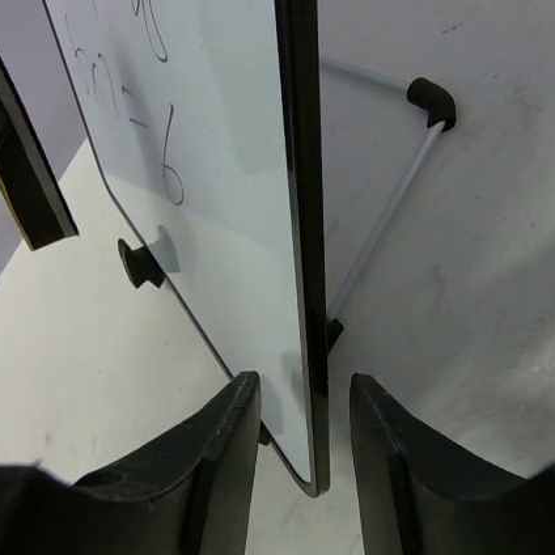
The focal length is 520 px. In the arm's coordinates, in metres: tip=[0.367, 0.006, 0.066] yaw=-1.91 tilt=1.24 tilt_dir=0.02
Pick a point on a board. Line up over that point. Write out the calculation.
Board: pixel (198, 92)
Where the gripper would land: (309, 378)
Error right in the picture ≈ 0.002 m
Error up in the picture ≈ 0.074 m
Picture right, in the arm's axes = (cos(yaw), sin(yaw)) = (cos(-1.91), sin(-1.91)) = (-0.333, -0.943)
Picture up, in the arm's axes = (-sin(yaw), cos(yaw)) = (0.943, -0.333)
Move = error right × picture right + error up × picture up = 0.002 × (-0.333, -0.943) + 0.074 × (0.943, -0.333) = (0.069, -0.027) m
New position = tip + move = (0.367, 0.006) + (0.069, -0.027) = (0.436, -0.021) m
Distance to move = √(0.069² + (-0.027)²) = 0.074 m
Lined up before moving (within 0.02 m)? 0.074 ≥ 0.02, so no
